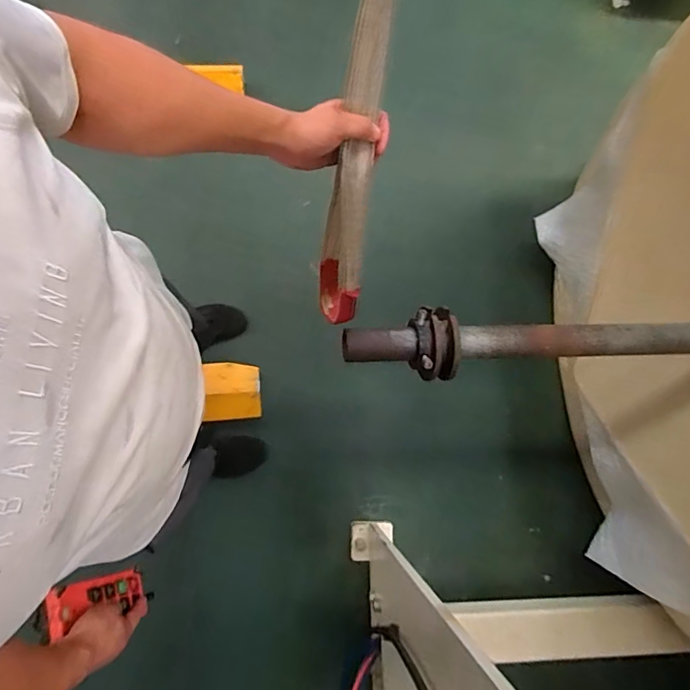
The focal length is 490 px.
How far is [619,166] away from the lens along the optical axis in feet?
4.324

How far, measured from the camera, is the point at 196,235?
1579 mm

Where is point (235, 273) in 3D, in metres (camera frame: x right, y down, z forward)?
(-0.365, -0.240, 1.577)

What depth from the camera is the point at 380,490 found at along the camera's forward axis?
1.511 m

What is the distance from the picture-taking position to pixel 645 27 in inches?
69.12

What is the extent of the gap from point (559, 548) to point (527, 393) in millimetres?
460

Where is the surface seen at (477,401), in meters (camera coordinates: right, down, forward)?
(0.426, 0.173, 1.620)

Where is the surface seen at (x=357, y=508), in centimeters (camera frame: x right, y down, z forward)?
(3.5, 47.4, 149.7)

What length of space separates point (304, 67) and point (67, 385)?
2064 millimetres

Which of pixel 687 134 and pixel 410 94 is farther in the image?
pixel 410 94

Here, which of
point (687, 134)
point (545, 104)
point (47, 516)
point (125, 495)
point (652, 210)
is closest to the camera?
point (47, 516)

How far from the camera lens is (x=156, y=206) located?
1.554 meters

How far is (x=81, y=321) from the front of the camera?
0.927ft

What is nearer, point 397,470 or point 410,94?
point 397,470

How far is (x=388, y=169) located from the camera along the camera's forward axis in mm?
1773

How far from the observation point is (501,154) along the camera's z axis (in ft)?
5.628

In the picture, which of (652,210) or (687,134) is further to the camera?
(652,210)

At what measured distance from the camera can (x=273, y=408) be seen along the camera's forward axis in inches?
59.94

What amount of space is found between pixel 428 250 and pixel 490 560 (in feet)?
3.296

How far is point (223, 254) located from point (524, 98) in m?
1.225

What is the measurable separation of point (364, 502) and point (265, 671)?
602 millimetres

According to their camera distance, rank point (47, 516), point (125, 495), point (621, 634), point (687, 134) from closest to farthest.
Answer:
point (47, 516) < point (125, 495) < point (687, 134) < point (621, 634)

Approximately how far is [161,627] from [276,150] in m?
1.709
